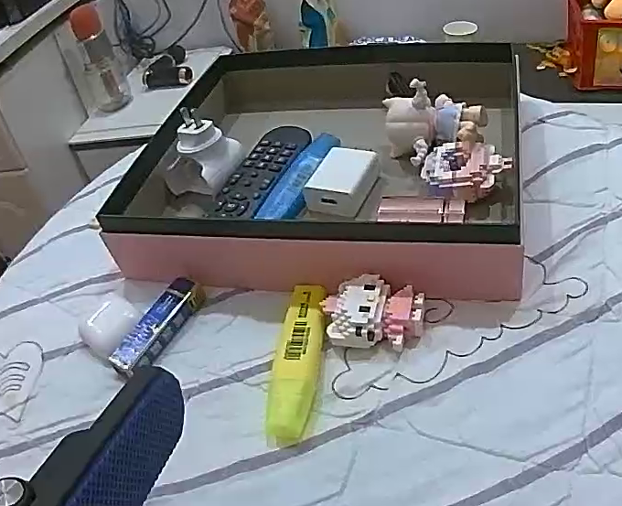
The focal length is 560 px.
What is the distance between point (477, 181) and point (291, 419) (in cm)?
19.6

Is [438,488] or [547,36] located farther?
[547,36]

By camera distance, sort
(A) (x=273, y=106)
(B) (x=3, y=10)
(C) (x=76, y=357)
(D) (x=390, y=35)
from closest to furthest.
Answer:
1. (C) (x=76, y=357)
2. (A) (x=273, y=106)
3. (B) (x=3, y=10)
4. (D) (x=390, y=35)

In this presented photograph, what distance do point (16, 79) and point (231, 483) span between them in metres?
1.077

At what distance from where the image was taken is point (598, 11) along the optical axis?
939 mm

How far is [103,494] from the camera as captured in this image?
8.5 cm

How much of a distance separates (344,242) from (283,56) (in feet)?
0.842

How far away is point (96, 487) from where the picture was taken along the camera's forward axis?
0.272 ft

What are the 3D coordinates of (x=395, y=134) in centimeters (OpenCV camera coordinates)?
(6.2, -8.8, 41.0)

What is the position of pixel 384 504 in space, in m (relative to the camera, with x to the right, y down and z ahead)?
(0.031, 0.120, 0.248)

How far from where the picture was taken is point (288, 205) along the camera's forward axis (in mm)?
399

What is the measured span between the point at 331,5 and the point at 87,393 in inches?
43.93

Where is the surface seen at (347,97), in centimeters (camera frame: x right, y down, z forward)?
(3.1, -14.2, 50.5)

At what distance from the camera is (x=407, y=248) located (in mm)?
310

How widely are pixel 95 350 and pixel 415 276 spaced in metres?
0.213

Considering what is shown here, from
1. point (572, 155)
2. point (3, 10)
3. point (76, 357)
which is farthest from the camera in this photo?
point (3, 10)

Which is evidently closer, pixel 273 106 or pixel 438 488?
pixel 438 488

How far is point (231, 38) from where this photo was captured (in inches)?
53.65

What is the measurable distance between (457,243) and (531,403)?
9.5 cm

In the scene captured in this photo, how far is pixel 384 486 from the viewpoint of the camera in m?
0.256

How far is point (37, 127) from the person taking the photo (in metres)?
1.125

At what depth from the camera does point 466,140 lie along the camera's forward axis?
384 millimetres

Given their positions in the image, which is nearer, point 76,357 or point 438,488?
point 438,488
